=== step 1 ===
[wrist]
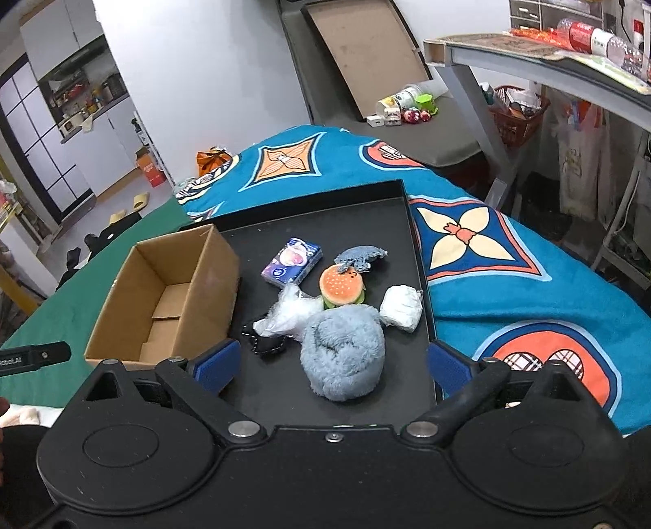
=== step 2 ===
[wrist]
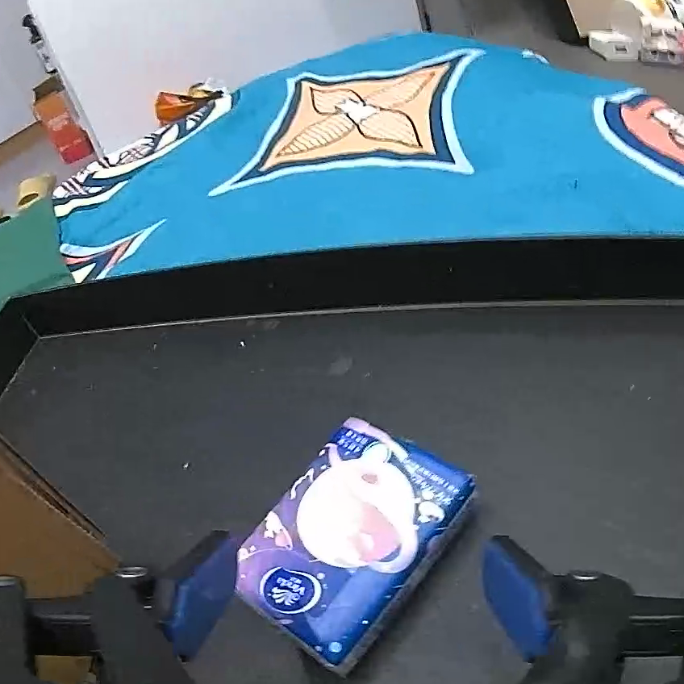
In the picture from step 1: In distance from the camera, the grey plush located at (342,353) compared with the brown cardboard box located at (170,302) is closer.
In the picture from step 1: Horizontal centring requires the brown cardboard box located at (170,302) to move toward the right.
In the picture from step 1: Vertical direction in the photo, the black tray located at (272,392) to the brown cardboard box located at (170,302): up.
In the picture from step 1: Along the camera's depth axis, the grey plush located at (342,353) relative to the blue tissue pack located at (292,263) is closer.
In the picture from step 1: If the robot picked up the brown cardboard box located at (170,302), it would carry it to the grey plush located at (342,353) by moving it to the right in the frame.
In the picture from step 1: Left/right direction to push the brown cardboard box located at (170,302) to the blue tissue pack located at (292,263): right.
